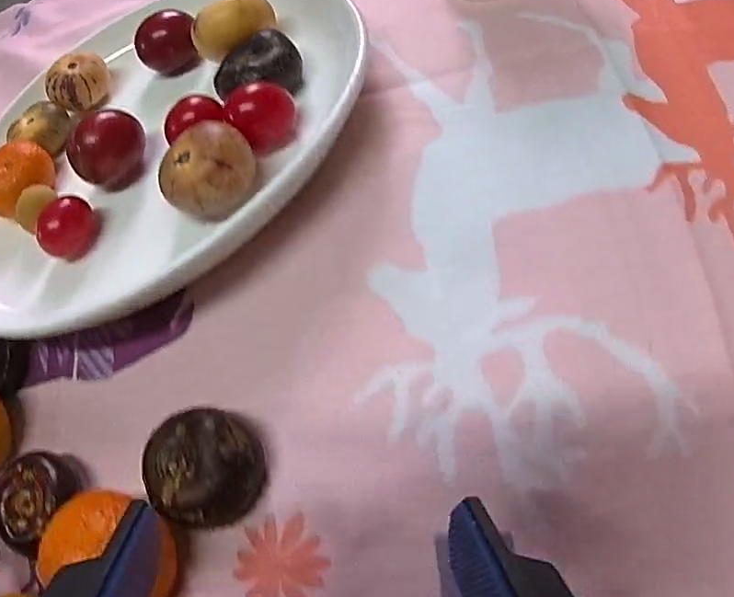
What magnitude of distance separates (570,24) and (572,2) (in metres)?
0.02

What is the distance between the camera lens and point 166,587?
0.16 m

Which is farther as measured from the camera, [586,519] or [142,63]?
[142,63]

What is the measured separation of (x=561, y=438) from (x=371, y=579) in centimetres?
7.3

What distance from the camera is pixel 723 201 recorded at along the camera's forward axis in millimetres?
181

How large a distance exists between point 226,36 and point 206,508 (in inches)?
9.14

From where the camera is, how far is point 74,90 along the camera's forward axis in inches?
11.82

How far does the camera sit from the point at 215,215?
0.24m

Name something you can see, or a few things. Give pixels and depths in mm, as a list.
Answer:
- pink printed tablecloth [590, 336]: 176 mm

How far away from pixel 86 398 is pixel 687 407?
0.750 feet

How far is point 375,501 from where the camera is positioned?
16.9 centimetres

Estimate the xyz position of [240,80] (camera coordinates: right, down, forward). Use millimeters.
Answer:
(-58, -107, 255)

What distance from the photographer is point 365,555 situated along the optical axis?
0.529ft

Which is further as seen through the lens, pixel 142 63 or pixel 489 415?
pixel 142 63

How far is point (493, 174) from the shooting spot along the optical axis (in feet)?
0.72

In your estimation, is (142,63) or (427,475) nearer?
(427,475)

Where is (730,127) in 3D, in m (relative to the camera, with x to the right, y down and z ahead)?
(0.153, -0.075, 0.194)

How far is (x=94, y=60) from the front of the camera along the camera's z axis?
309 mm
